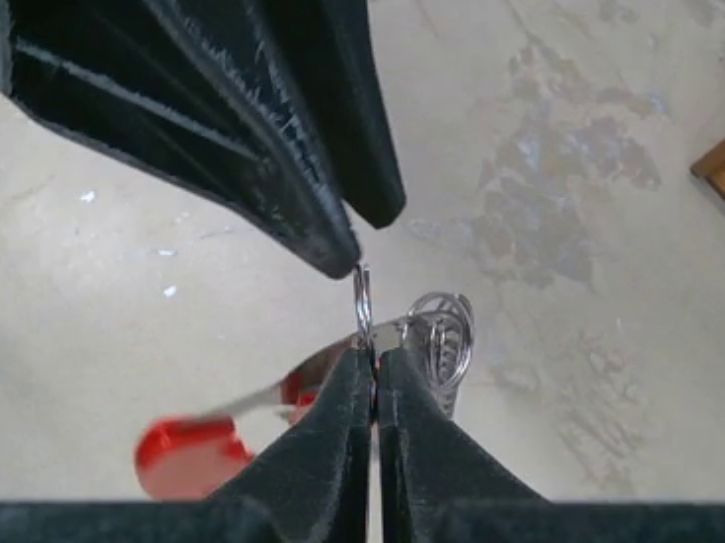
Give me the range from the camera to point x=194, y=370. Use millimeters.
418 mm
Is point x=289, y=28 set back farther from the camera than point x=241, y=362?
no
Which sits in front relative to the camera, point x=427, y=431 or point x=504, y=433?
point x=427, y=431
How much is the distance from point x=289, y=28 to point x=241, y=362 in millimeters?
291 mm
Work out which of point x=210, y=72 and point x=322, y=155 is closer to the camera.
point x=210, y=72
